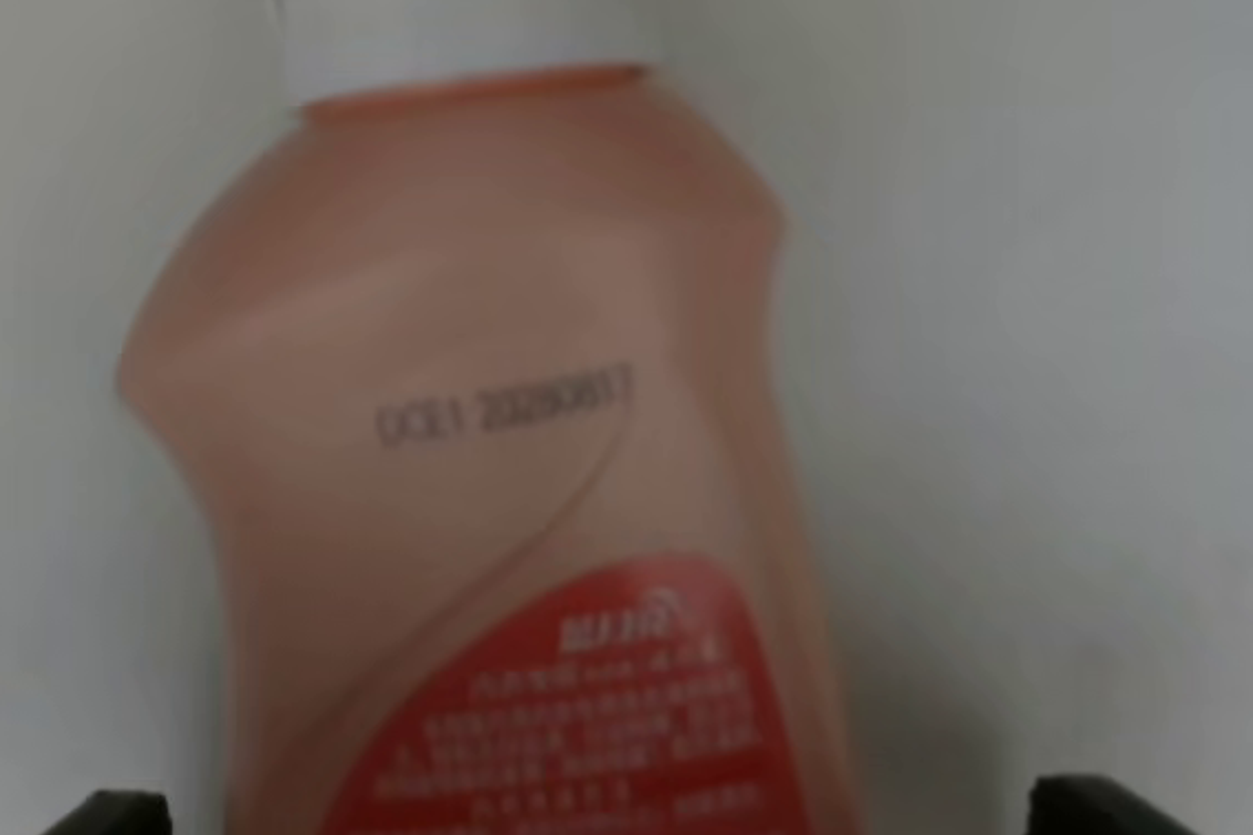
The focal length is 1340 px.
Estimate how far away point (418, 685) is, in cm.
9.6
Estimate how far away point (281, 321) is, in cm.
9.2
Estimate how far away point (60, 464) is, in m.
0.12
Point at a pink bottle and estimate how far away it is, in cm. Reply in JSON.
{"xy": [445, 367], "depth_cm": 9.0}
